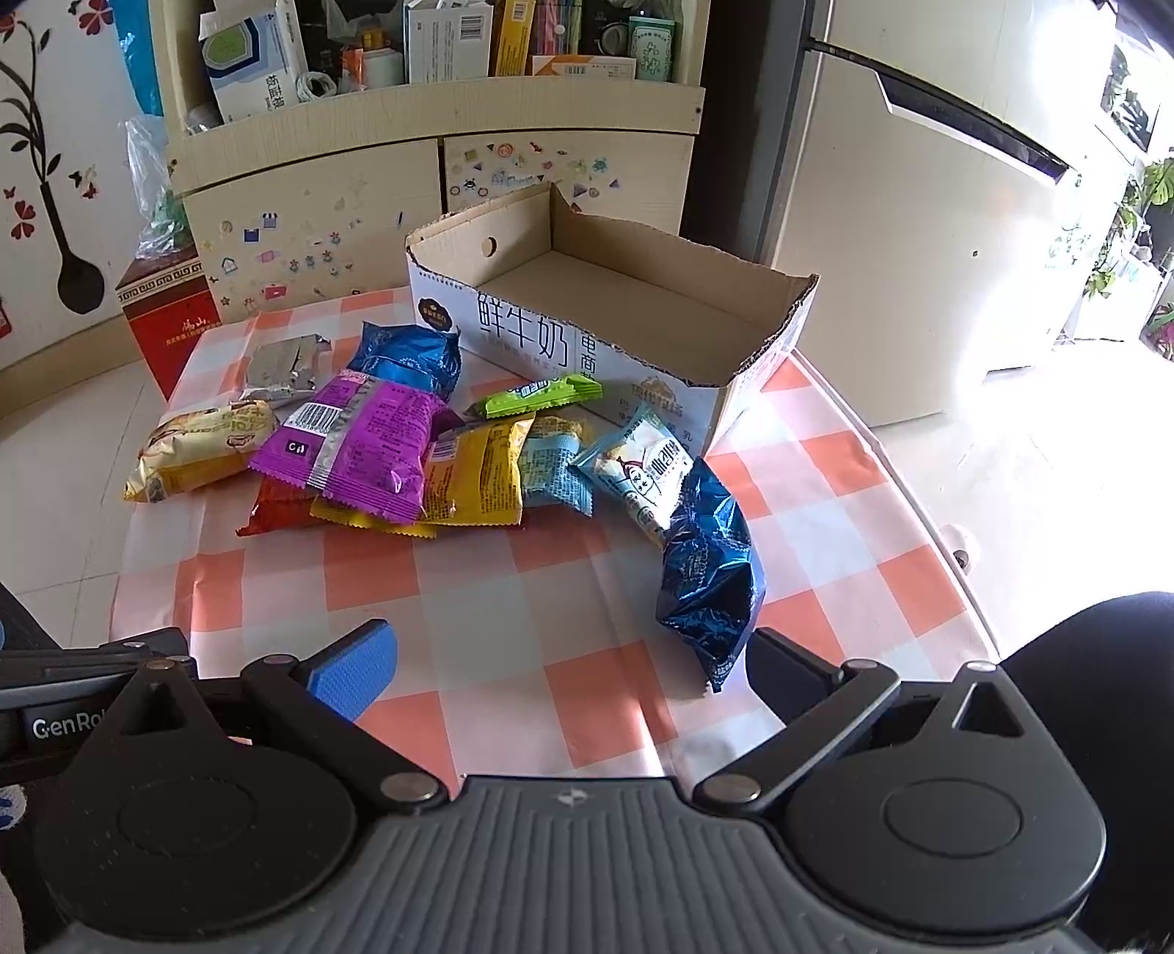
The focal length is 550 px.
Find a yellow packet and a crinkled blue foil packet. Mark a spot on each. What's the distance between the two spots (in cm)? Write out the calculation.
Yellow packet: pixel (470, 468), depth ~ 27.2 cm
Crinkled blue foil packet: pixel (711, 581), depth ~ 23.4 cm
Offset in the image plane ~ 12.4 cm
Depth offset = 27.2 - 23.4 = 3.8 cm
Straight-line distance = sqrt(offset in the image plane**2 + depth offset**2) = sqrt(12.4**2 + 3.8**2) = 13.0 cm
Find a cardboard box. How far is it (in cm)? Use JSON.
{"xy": [548, 289], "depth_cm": 48.5}
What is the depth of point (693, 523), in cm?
24.8
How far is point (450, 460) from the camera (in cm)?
28.3
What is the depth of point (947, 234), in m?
0.51
